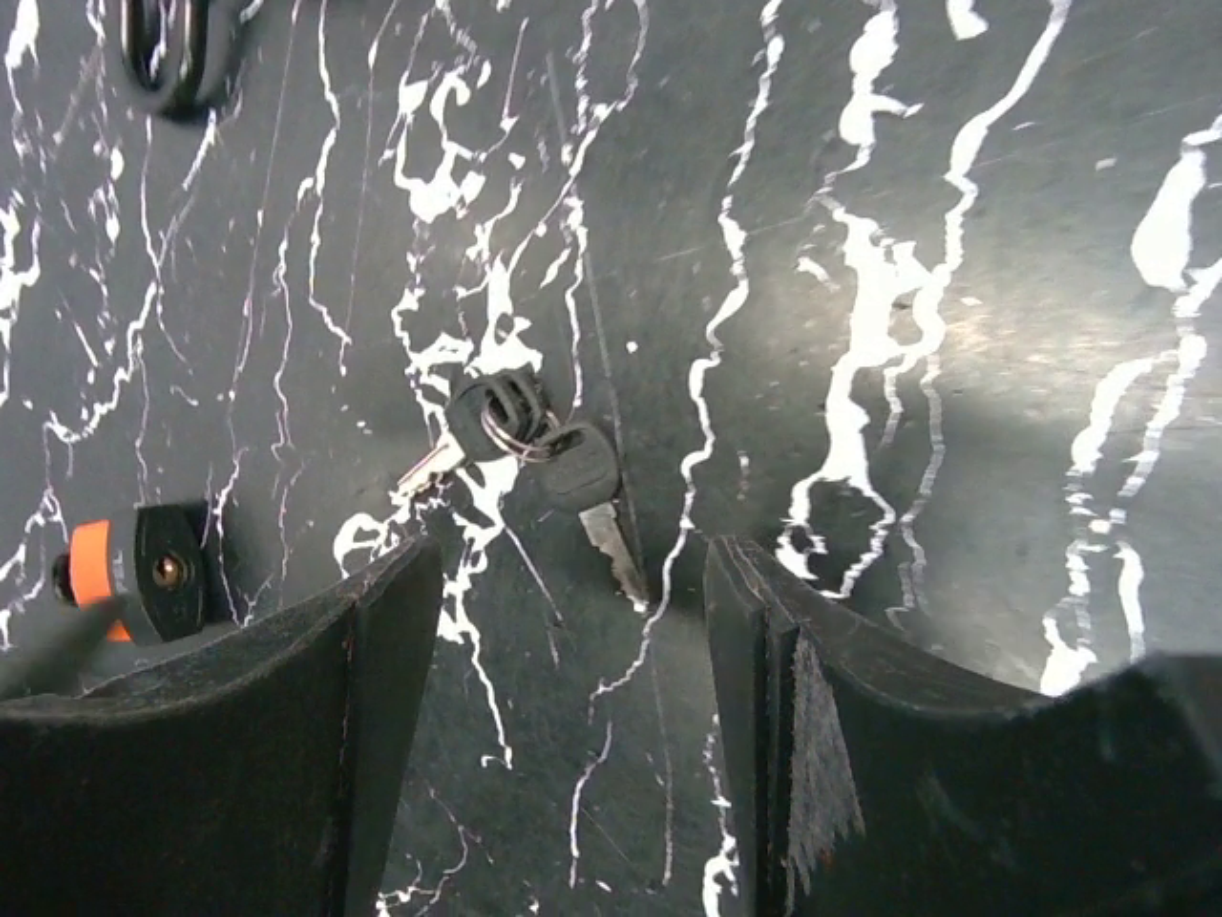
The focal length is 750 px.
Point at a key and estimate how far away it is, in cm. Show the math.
Position in the image: (579, 476)
Opposite edges: (558, 428), (645, 602)
Size in the image = √((645 - 558)² + (602 - 428)²) = 195 px
True size ≈ 5.3 cm
Distance from the camera = focal length × true size / size in the image = 750 × 5.3 / 195 = 20.4 cm
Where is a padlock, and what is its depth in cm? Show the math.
Position in the image: (142, 554)
Opposite edges: (121, 515), (137, 642)
Size in the image = √((137 - 121)² + (642 - 515)²) = 128 px
True size ≈ 4.2 cm
Distance from the camera = focal length × true size / size in the image = 750 × 4.2 / 128 = 24.6 cm
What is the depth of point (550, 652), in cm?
21.6
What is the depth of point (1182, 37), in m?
0.152
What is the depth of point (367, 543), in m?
0.236
